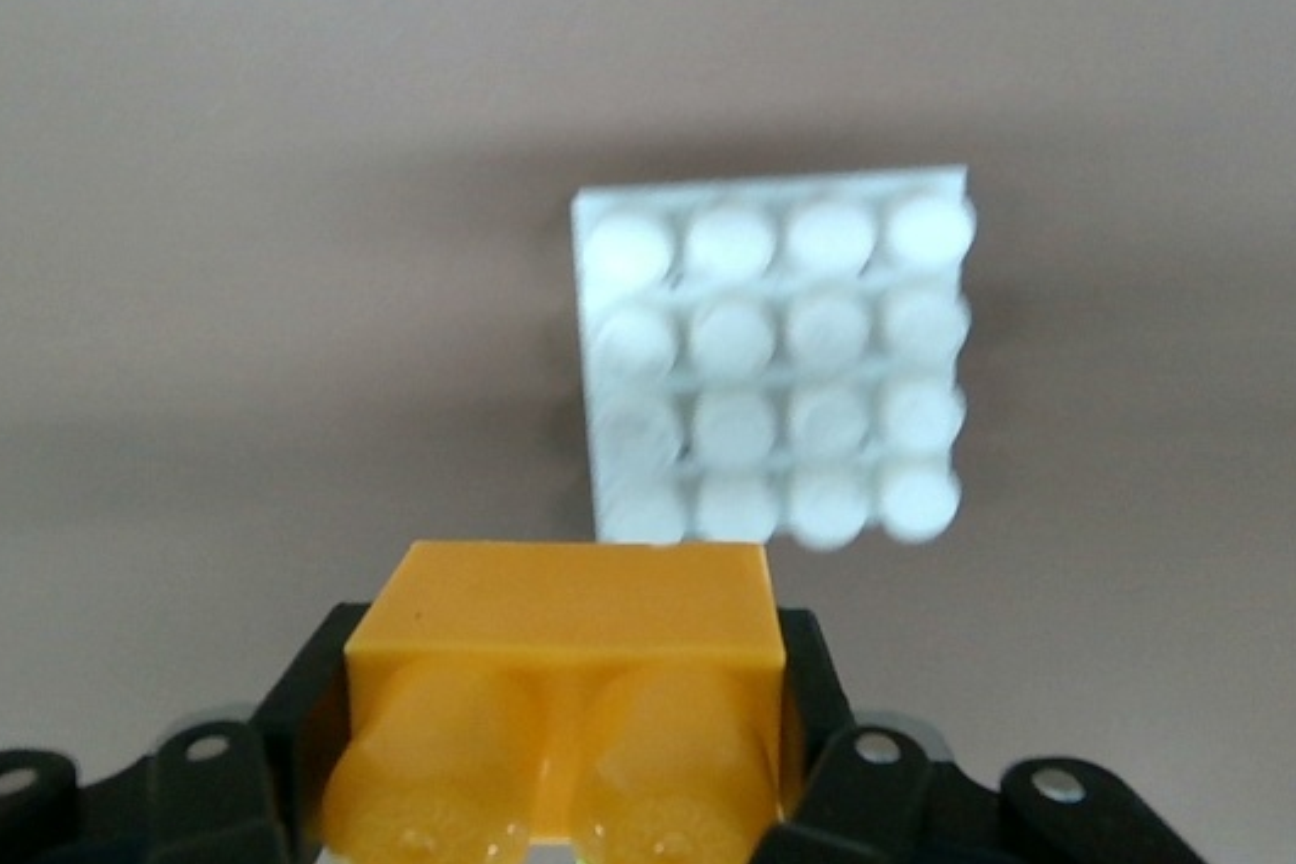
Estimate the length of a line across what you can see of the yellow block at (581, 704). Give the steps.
Actual size ≈ 6.1 cm
Endpoints: (355, 704), (779, 704)
Size in pixels = 779 - 355 = 424 px
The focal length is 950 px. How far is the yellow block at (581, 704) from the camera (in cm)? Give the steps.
Depth = focal length × actual size / size in pixels = 950 × 6.1 / 424 = 13.7 cm
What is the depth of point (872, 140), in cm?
30.9
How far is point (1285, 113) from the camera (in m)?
0.315
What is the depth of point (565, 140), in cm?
30.2
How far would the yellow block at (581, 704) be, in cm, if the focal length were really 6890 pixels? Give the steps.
Depth = focal length × actual size / size in pixels = 6890 × 6.1 / 424 = 99.1 cm
